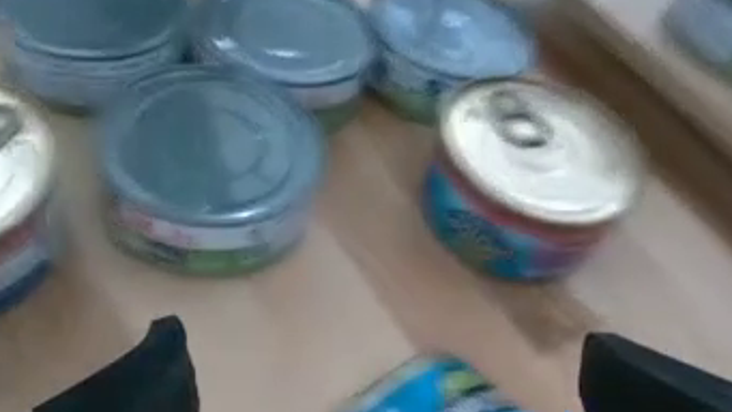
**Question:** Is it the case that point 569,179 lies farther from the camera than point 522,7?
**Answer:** No

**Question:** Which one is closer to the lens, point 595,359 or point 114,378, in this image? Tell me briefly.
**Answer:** Between point 595,359 and point 114,378, the one closer to the camera is point 114,378.

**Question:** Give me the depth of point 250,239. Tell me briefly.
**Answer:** From where the picture was taken, point 250,239 is about 0.244 m away.

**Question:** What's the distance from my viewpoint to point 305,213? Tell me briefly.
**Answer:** Looking through the camera, point 305,213 is about 0.266 m away.

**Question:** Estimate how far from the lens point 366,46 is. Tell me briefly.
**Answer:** Point 366,46 appears at a camera distance of 0.323 m.

